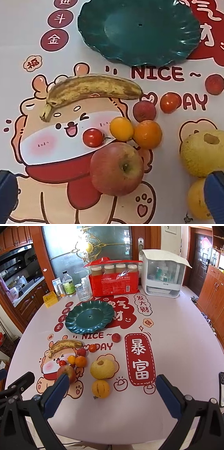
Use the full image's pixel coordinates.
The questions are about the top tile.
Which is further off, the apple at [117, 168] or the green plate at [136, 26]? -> green plate
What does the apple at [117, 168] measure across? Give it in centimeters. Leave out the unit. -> 6.5
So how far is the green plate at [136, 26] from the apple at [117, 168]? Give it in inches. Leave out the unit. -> 12.0
